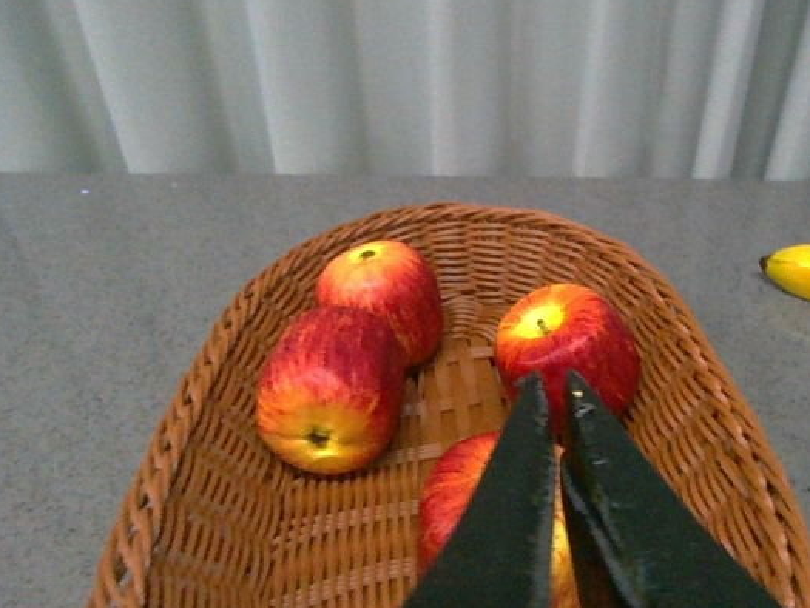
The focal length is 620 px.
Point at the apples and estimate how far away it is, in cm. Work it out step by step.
Pixel: (570, 335)
Edges: (502, 381), (630, 331)
Apparent size = √((630 - 502)² + (381 - 331)²) = 137 px
True size ≈ 6.5 cm
Distance from the camera = focal length × true size / apparent size = 620 × 6.5 / 137 = 29.4 cm
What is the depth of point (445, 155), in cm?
60.8
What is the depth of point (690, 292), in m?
0.44
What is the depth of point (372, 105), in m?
0.62
